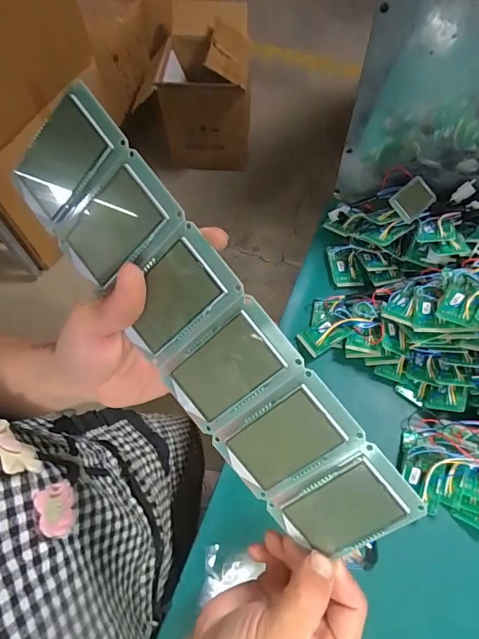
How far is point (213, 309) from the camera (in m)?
0.208
